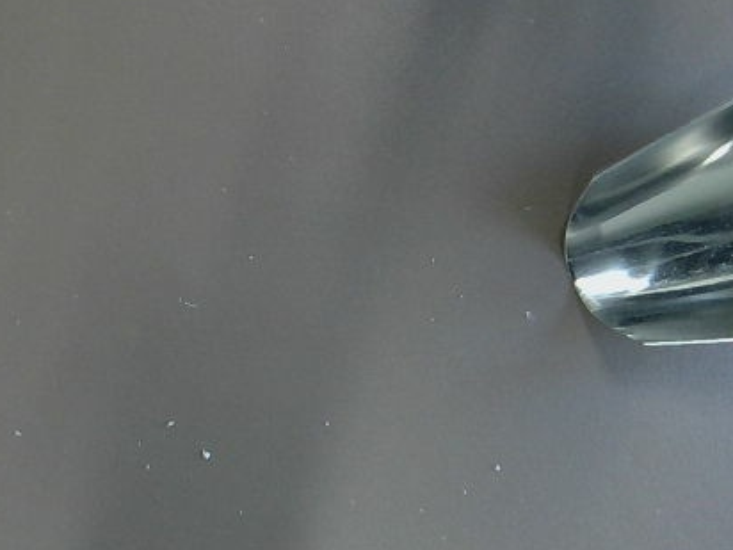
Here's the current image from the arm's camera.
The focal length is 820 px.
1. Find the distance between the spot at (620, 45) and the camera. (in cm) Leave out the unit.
35.2
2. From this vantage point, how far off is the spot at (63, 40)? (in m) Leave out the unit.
0.346
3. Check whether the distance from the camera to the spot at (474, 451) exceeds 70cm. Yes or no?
No
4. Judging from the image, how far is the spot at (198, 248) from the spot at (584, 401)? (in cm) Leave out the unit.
17.0
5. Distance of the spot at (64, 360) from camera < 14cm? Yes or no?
No
